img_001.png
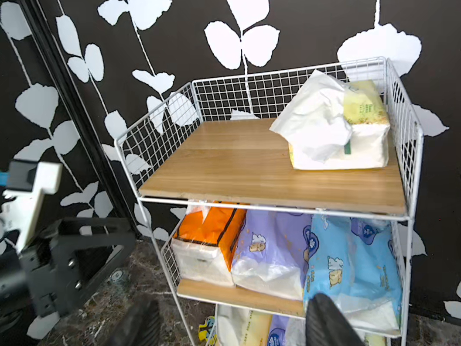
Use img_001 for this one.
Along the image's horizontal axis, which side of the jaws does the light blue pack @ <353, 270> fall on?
Right.
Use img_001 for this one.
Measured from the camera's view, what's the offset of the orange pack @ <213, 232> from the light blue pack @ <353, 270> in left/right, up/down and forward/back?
Left: 16.2 centimeters, up: 1.6 centimeters and forward: 7.9 centimeters.
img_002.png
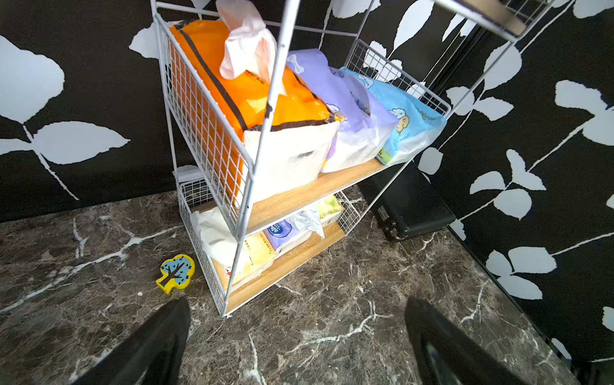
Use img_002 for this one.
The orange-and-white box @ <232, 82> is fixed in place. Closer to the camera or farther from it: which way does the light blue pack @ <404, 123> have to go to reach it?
Closer.
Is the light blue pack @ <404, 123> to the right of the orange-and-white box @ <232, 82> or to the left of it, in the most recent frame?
Right.
